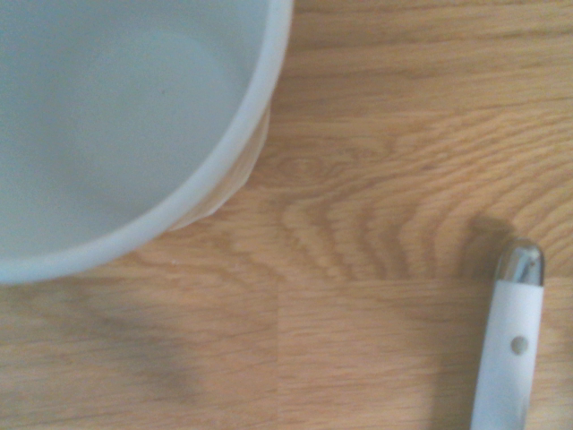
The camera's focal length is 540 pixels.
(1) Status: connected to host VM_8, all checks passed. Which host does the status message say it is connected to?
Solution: VM_8
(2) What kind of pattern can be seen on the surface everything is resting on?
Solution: Wavy wood grain
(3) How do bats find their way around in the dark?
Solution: Many bats use echolocation, listening for the echoes of their own calls.
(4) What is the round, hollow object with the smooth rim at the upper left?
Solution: A bowl-like container
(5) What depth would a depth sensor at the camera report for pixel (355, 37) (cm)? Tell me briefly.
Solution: Maybe 16.7 centimeters.
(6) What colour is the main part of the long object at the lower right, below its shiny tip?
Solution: White
